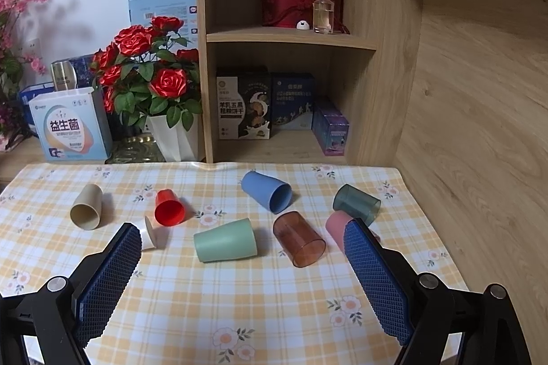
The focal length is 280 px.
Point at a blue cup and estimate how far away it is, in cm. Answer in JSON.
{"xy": [272, 194], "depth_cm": 56.7}
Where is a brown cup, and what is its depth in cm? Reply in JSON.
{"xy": [302, 244], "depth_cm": 44.4}
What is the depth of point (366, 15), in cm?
60.3
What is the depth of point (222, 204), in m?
0.629
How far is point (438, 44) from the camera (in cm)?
48.1
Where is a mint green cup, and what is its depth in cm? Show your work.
Pixel: (225, 242)
Edge pixels: (196, 250), (254, 236)
Span in the image = √((254 - 196)² + (250 - 236)²) = 60 px
Real span ≈ 10.4 cm
Depth = focal length × real span / span in the image = 280 × 10.4 / 60 = 48.5 cm
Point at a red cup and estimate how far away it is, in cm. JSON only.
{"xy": [168, 208], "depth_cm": 57.4}
